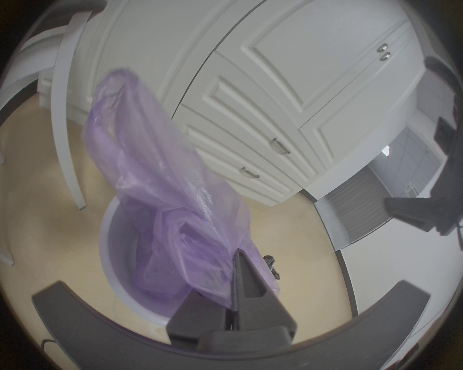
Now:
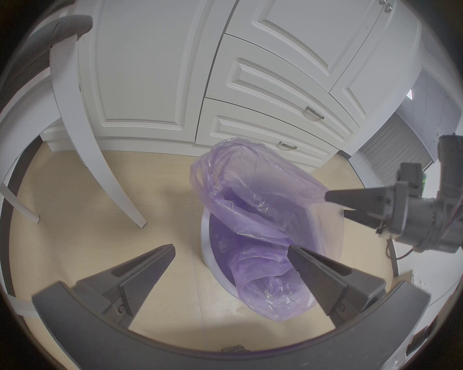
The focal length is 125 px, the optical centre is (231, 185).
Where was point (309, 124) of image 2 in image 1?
[274, 156]
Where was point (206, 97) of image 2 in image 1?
[181, 103]
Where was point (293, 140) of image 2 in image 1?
[257, 168]
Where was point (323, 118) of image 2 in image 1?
[289, 152]
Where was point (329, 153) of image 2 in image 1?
[292, 189]
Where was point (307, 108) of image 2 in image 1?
[275, 139]
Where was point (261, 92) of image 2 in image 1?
[232, 113]
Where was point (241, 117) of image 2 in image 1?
[209, 132]
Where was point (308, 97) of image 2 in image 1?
[277, 129]
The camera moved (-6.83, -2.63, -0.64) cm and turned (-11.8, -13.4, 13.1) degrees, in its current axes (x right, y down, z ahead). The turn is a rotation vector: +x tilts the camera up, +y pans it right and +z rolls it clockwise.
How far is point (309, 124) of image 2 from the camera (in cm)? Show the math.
Match in image 1: (274, 156)
Lens distortion: too large to triangulate
Depth ≈ 43.7 cm
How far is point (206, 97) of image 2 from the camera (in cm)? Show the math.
Match in image 1: (181, 103)
Lens distortion: too large to triangulate
Depth ≈ 31.6 cm
